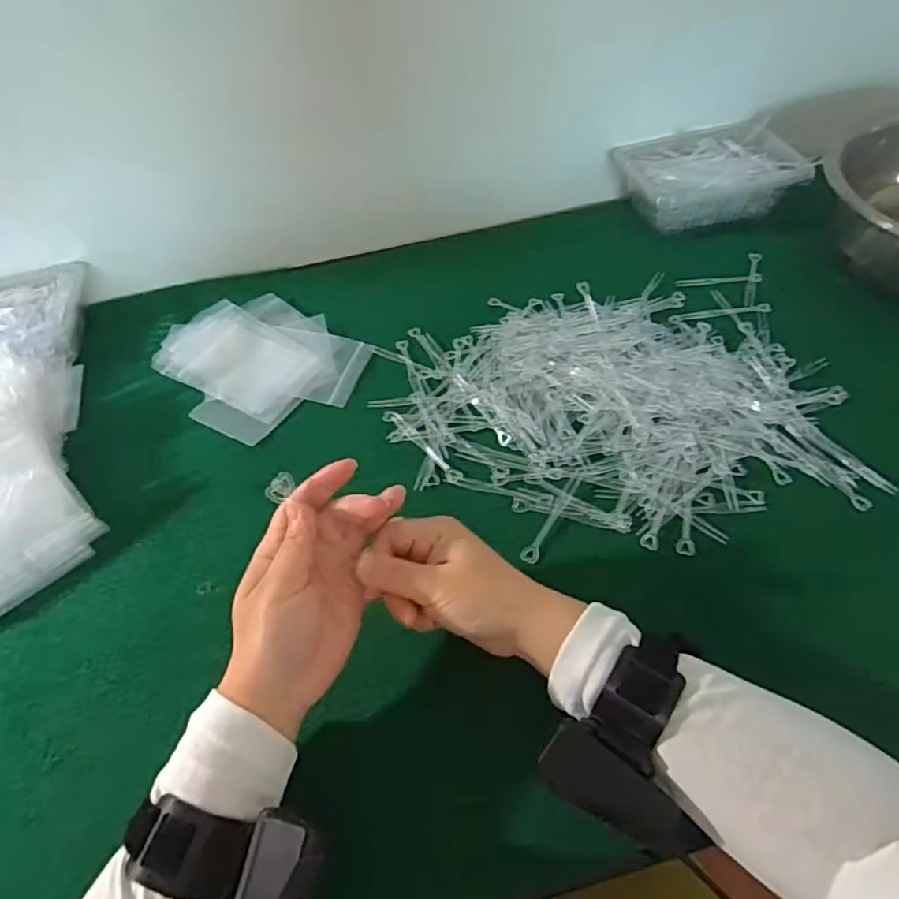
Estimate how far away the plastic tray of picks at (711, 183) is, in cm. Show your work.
Edge pixels: (626, 195), (808, 158)
True span ≈ 20.8 cm
Apparent span = √((808 - 626)² + (195 - 158)²) = 186 px
Focal length ≈ 610 px
Depth = focal length × true span / apparent span = 610 × 20.8 / 186 = 68.2 cm
